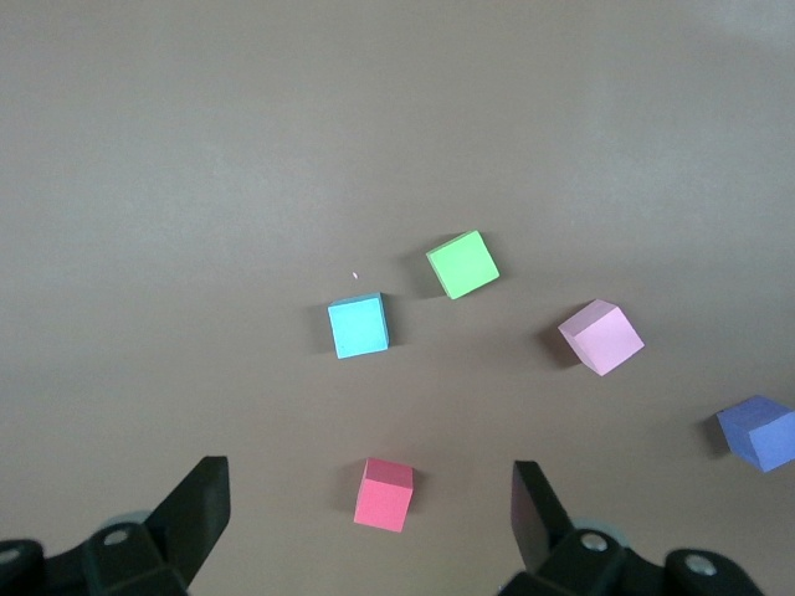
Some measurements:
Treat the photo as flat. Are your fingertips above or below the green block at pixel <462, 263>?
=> below
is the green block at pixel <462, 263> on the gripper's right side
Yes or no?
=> yes
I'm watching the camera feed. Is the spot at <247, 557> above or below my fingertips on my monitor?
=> below
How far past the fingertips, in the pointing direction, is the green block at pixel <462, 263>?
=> 385 millimetres
